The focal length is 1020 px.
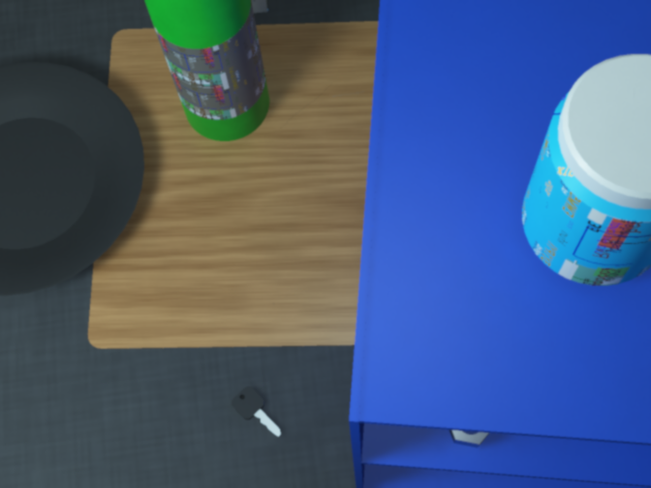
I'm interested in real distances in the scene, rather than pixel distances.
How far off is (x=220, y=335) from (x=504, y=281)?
337 mm

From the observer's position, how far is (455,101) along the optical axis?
0.581 metres

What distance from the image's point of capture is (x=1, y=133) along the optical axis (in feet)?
2.925

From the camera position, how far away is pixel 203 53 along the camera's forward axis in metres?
0.750

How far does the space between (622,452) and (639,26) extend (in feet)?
0.853

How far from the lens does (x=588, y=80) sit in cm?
45.3

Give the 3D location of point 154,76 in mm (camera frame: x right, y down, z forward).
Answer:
(-154, -151, 910)

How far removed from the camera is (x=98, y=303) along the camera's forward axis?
83.5 centimetres

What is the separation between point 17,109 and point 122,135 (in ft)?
0.341

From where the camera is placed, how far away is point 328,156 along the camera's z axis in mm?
874

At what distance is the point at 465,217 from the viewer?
555mm

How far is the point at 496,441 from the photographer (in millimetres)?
644

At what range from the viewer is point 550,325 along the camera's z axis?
0.531m

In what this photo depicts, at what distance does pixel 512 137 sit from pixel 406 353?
13.9 centimetres

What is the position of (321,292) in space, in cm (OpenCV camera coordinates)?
(-0.4, 4.0, 83.0)

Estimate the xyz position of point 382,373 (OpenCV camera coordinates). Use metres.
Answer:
(0.029, 0.067, 0.526)
